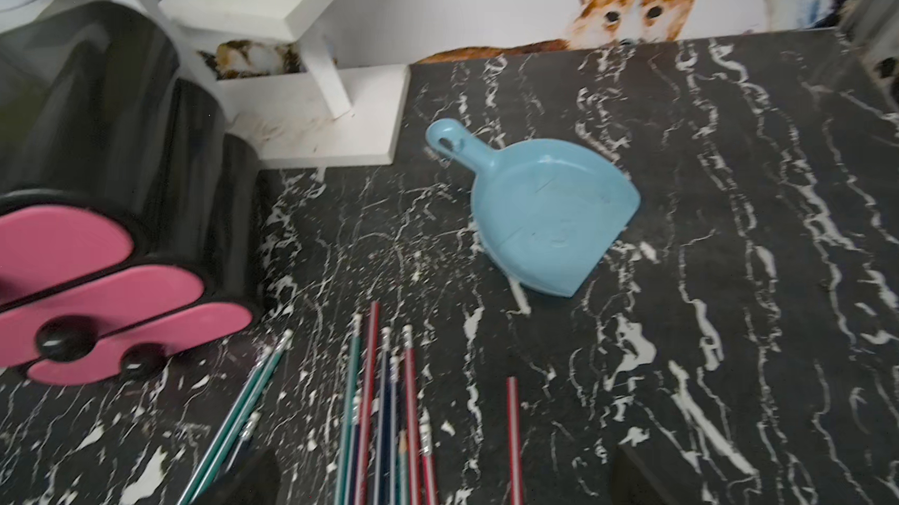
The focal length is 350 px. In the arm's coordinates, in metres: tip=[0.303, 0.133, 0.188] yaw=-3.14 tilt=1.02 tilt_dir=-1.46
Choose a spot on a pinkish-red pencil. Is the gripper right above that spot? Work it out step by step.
Pinkish-red pencil: pixel (510, 383)
Going straight down, the gripper lands at: (488, 484)
Error right in the image ≈ 0.019 m
Error up in the image ≈ 0.062 m
Image right, in the arm's axes = (cos(yaw), sin(yaw)) = (cos(-3.14), sin(-3.14)) = (-1.000, -0.002)
Image up, in the arm's axes = (-sin(yaw), cos(yaw)) = (0.002, -1.000)
Move = error right * image right + error up * image up = 0.019 * (-1.000, -0.002) + 0.062 * (0.002, -1.000) = (-0.019, -0.062) m
Goal = tip + move = (0.303, 0.133) + (-0.019, -0.062) = (0.284, 0.071) m
Distance to move = sqrt((-0.019)^2 + (-0.062)^2) = 0.065 m
Lined up (within 0.02 m)? 0.065 >= 0.02, so no
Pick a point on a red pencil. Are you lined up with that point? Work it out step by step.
Red pencil: pixel (373, 306)
Going straight down, the gripper lands at: (488, 484)
Error right in the image ≈ -0.095 m
Error up in the image ≈ 0.126 m
Image right, in the arm's axes = (cos(yaw), sin(yaw)) = (cos(-3.14), sin(-3.14)) = (-1.000, -0.002)
Image up, in the arm's axes = (-sin(yaw), cos(yaw)) = (0.002, -1.000)
Move = error right * image right + error up * image up = -0.095 * (-1.000, -0.002) + 0.126 * (0.002, -1.000) = (0.095, -0.126) m
Goal = tip + move = (0.303, 0.133) + (0.095, -0.126) = (0.398, 0.007) m
Distance to move = sqrt(0.095^2 + (-0.126)^2) = 0.158 m
Lined up (within 0.02 m)? 0.158 >= 0.02, so no
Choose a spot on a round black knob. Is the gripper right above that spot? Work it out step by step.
Round black knob: pixel (65, 337)
Going straight down, the gripper lands at: (488, 484)
Error right in the image ≈ -0.270 m
Error up in the image ≈ 0.073 m
Image right, in the arm's axes = (cos(yaw), sin(yaw)) = (cos(-3.14), sin(-3.14)) = (-1.000, -0.002)
Image up, in the arm's axes = (-sin(yaw), cos(yaw)) = (0.002, -1.000)
Move = error right * image right + error up * image up = -0.270 * (-1.000, -0.002) + 0.073 * (0.002, -1.000) = (0.270, -0.072) m
Goal = tip + move = (0.303, 0.133) + (0.270, -0.072) = (0.573, 0.061) m
Distance to move = sqrt(0.270^2 + (-0.072)^2) = 0.279 m
Lined up (within 0.02 m)? 0.279 >= 0.02, so no
